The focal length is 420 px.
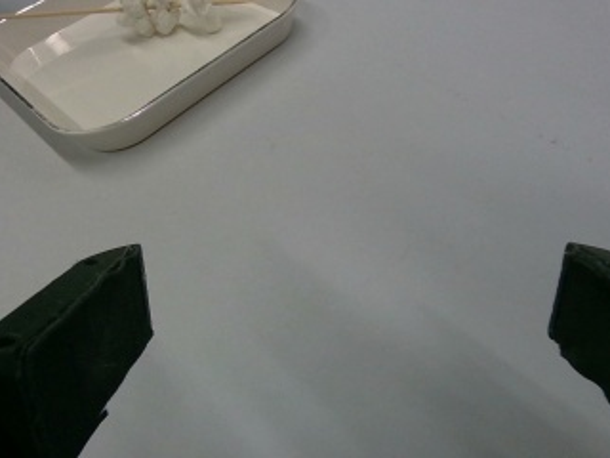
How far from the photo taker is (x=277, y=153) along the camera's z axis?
0.182 metres

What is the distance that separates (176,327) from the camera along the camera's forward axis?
0.140 meters

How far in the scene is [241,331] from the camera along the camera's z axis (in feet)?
0.448

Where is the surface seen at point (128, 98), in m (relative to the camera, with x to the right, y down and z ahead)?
(-0.092, -0.068, 0.216)

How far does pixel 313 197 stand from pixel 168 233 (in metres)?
0.059

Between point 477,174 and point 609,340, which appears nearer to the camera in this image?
point 609,340

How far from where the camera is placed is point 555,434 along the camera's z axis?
108mm

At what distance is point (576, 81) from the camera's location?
0.184 m

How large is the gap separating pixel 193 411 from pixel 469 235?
10.8 cm

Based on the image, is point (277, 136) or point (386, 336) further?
point (277, 136)

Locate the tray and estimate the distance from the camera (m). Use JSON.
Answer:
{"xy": [182, 102], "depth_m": 0.198}

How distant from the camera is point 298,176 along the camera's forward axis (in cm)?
17.2

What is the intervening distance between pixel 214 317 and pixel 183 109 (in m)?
0.114

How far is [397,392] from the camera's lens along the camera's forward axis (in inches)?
4.69

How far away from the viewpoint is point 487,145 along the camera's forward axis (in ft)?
0.555

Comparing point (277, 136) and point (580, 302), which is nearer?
point (580, 302)

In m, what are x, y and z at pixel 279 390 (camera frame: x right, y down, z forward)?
(-0.008, 0.048, 0.124)

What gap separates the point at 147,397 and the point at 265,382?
0.037 m
